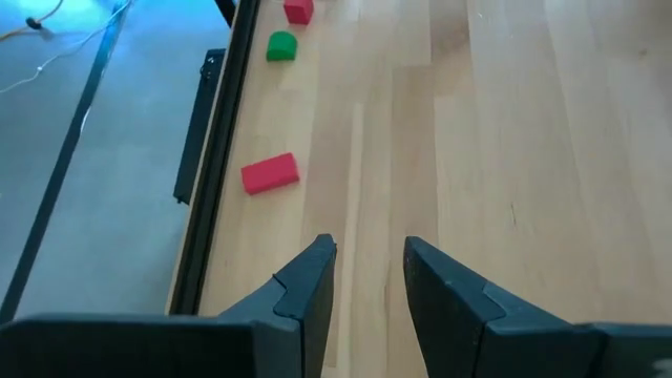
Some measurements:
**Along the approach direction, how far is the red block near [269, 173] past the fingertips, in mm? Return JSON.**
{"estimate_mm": 266}

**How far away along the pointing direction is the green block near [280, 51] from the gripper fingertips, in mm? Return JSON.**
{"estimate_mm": 379}

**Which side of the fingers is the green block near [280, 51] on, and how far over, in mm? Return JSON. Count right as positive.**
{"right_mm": -87}

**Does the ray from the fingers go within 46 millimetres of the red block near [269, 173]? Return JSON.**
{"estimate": false}

